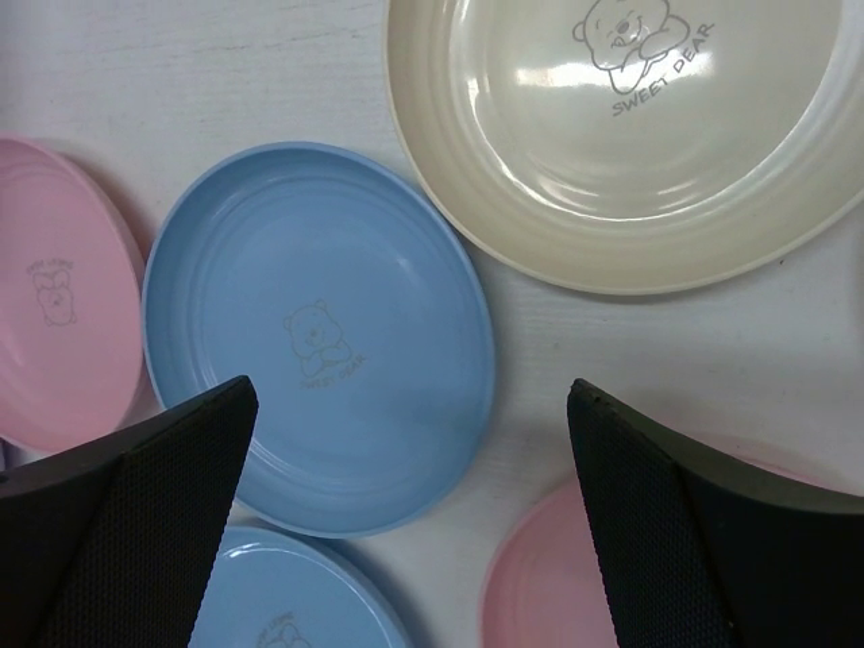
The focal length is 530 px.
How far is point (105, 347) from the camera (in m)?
0.333
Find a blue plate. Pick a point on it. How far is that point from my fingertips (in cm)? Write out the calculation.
Where the fingertips would meet: pixel (409, 391), depth ≈ 14.9 cm
Blue plate: pixel (307, 276), depth ≈ 27.6 cm
Ahead = object depth - fingertip depth = 27.6 - 14.9 = 12.7 cm
Right of the fingertips ≈ -5.9 cm
Down from the fingertips ≈ -4.6 cm
Straight-line distance = √(ahead² + right² + down²) = √(12.7² + (-5.9)² + (-4.6)²) = 14.7 cm
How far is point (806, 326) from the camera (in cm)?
20.9
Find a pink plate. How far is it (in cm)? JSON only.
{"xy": [70, 255], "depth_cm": 32.7}
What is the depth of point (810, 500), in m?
0.068
